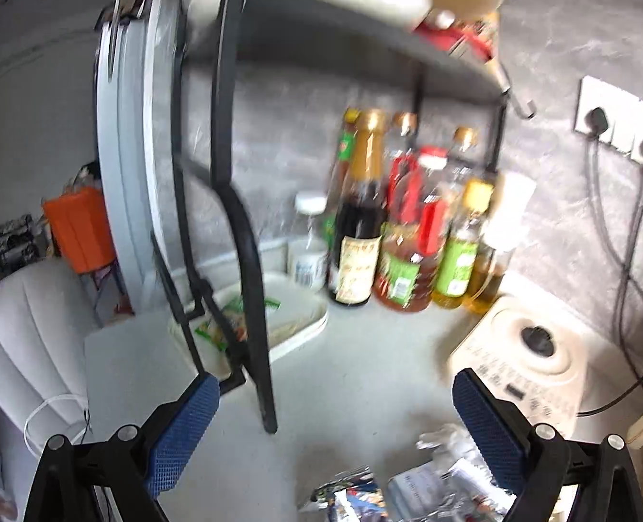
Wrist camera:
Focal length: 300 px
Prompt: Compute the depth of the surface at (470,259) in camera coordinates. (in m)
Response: About 0.356 meters

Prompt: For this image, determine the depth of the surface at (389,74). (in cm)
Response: About 32.3 centimeters

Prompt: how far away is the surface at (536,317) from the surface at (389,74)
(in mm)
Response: About 394 millimeters

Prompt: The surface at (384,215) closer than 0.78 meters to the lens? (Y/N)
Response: Y

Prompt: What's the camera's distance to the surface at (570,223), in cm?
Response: About 30.1 centimeters

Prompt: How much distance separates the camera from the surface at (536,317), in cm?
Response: About 33.5 centimeters

